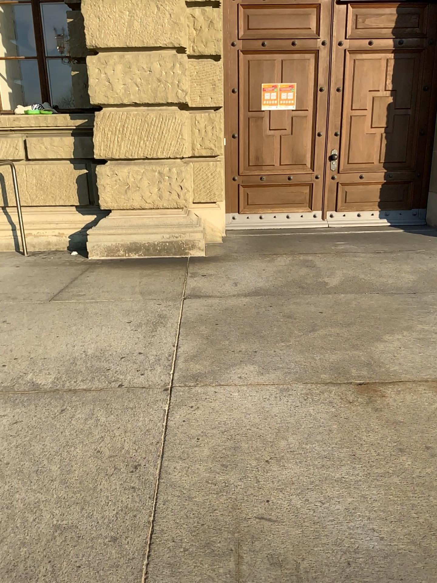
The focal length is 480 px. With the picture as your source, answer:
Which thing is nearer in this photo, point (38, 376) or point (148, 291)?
point (38, 376)

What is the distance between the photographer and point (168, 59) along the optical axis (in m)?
4.69

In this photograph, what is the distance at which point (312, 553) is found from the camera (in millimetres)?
1433

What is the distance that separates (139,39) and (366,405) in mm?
4003

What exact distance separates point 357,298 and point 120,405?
2110 mm

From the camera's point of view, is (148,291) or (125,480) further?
(148,291)

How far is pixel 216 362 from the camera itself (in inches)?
105

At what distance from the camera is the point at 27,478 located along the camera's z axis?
1.78 meters

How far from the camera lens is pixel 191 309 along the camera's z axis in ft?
11.4

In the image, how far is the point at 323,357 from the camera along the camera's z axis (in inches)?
106

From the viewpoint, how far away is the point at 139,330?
123 inches

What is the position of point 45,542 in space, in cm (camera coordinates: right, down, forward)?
(-53, 79, 150)

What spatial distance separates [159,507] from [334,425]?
32.8 inches

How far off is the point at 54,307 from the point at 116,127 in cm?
215

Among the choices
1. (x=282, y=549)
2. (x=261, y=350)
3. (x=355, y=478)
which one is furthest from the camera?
(x=261, y=350)

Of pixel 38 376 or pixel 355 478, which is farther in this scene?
pixel 38 376

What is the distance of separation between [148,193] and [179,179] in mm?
356

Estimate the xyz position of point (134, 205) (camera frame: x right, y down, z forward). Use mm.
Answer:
(-860, -827, 4996)

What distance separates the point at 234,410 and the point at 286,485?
529 millimetres

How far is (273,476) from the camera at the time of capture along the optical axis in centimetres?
176

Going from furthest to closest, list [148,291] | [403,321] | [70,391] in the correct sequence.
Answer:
[148,291], [403,321], [70,391]

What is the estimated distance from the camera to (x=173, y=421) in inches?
83.2

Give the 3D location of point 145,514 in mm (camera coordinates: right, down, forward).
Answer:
(-236, 754, 1589)
